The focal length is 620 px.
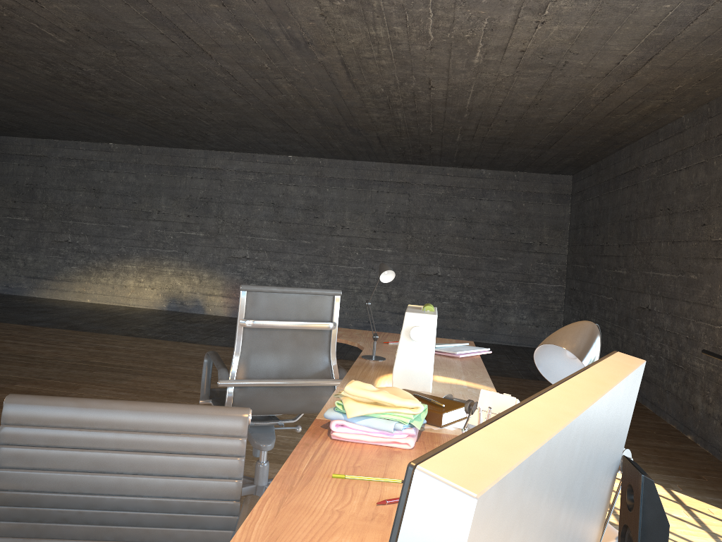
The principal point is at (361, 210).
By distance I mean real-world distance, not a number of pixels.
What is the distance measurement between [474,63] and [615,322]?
3758 millimetres

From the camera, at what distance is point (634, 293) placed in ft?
19.9

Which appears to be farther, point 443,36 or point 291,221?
point 291,221

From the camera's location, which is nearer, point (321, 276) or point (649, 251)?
point (649, 251)

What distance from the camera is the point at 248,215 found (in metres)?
9.83

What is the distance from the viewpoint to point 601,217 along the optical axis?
7521 millimetres

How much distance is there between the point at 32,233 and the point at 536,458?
11336 mm

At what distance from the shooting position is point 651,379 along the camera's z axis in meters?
5.46

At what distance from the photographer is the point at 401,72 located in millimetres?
4624

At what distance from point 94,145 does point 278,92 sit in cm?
585

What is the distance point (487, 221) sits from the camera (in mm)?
9408

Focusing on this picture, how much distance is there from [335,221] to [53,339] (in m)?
4.47

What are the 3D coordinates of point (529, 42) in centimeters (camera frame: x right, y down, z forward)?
(102, -101, 376)

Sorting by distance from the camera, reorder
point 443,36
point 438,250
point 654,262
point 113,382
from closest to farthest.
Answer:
point 443,36 < point 113,382 < point 654,262 < point 438,250

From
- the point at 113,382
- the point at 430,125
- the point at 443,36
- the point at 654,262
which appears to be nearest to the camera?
the point at 443,36

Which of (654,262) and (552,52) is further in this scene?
(654,262)

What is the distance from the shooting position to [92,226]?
398 inches

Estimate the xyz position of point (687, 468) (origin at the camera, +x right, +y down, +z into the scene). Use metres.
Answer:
(2.04, 1.61, 3.89)

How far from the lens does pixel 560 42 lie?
3.72 metres

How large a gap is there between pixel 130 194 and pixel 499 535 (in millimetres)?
10515

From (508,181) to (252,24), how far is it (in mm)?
6315

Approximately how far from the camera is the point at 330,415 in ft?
5.10

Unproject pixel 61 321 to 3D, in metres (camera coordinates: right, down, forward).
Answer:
(-3.82, 1.42, 7.95)
